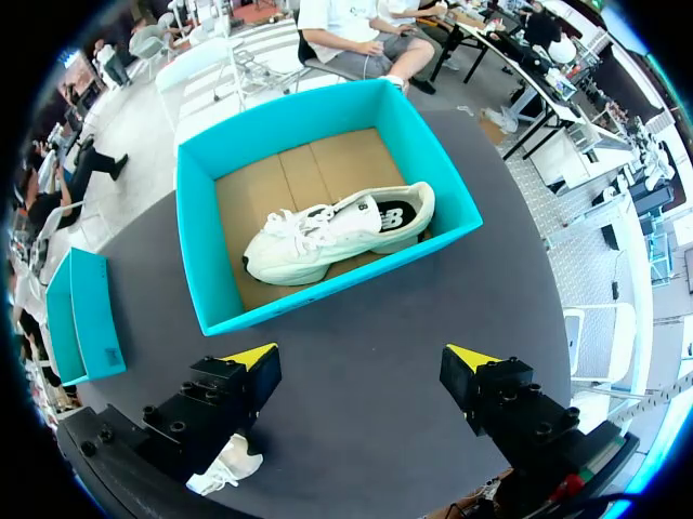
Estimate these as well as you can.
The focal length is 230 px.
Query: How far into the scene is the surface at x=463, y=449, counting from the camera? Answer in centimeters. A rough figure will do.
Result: 34
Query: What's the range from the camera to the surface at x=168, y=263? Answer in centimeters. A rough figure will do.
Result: 34
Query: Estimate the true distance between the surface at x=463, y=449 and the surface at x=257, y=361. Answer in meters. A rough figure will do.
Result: 0.52
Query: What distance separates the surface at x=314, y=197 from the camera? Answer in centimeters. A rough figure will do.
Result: 39
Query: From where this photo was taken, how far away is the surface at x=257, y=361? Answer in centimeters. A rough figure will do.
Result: 9
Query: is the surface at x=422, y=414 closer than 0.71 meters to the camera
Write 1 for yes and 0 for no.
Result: 1
